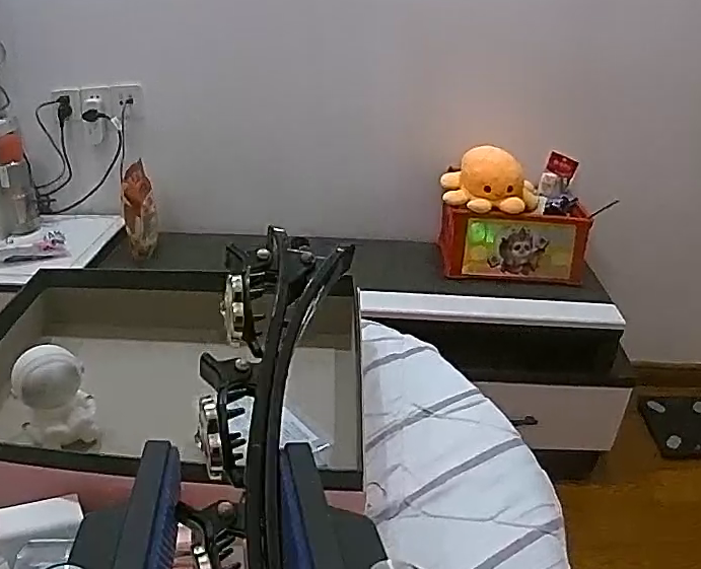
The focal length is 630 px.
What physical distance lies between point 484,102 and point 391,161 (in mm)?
268

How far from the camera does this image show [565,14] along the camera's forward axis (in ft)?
4.32

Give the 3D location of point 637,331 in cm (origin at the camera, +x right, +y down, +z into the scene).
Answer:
(82.8, 12.3, 165.5)

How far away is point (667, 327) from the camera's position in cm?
165.0

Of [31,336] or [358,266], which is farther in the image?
[358,266]

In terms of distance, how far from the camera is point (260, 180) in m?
1.50

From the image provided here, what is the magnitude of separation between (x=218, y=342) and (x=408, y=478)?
20.9 cm

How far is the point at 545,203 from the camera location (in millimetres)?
1393

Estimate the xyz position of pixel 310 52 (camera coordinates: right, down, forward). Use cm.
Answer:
(-7.5, -53.2, 137.2)

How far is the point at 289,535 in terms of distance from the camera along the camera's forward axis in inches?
3.61

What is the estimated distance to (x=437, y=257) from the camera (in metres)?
1.47

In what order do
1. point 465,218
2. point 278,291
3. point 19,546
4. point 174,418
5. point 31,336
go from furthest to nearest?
point 465,218 → point 31,336 → point 174,418 → point 19,546 → point 278,291

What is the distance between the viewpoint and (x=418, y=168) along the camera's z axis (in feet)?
4.88

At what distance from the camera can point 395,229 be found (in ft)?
5.10

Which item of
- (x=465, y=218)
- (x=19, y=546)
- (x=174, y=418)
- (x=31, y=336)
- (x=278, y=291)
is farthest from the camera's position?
(x=465, y=218)

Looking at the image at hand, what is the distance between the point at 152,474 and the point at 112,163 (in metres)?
1.53

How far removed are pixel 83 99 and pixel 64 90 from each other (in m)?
0.06

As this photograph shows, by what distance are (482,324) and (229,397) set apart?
1.15 meters

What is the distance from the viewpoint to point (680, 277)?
158.6cm

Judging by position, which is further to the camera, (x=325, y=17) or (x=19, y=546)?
(x=325, y=17)

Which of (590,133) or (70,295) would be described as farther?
(590,133)

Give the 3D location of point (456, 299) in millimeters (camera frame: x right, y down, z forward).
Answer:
(218, 30, 1281)

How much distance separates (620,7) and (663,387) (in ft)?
3.48
